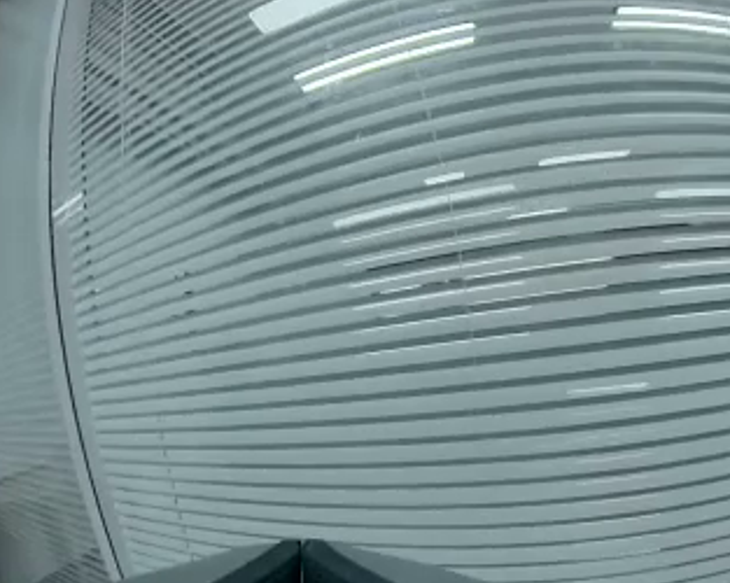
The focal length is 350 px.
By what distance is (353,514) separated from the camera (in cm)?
27.3

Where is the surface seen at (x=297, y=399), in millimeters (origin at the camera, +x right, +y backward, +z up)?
(-59, -296, -95)

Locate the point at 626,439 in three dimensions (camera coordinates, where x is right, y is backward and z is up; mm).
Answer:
(208, -232, -102)

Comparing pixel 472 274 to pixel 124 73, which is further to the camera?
pixel 124 73

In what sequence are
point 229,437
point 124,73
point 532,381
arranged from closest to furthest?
point 532,381 < point 229,437 < point 124,73

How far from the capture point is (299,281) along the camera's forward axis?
0.305m

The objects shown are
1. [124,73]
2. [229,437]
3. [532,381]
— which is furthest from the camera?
[124,73]

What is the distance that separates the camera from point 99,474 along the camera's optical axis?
353mm

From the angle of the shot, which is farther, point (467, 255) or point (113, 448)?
point (113, 448)

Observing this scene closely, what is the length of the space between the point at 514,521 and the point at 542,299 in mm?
179

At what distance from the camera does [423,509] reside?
26.2 centimetres

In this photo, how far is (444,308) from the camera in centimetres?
27.6

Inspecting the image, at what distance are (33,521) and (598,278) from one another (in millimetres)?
923

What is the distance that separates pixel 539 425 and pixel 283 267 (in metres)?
0.249

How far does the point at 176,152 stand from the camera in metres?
0.355

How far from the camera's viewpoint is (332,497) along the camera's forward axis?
279 mm

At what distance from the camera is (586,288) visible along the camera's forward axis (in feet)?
0.828

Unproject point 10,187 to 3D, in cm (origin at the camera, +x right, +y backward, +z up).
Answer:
(-60.1, -44.8, 22.5)

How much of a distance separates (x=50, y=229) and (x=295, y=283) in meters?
0.407

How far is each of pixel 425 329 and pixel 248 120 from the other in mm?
265

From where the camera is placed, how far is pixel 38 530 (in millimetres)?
394

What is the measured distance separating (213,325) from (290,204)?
0.448 feet

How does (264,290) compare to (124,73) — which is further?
(124,73)
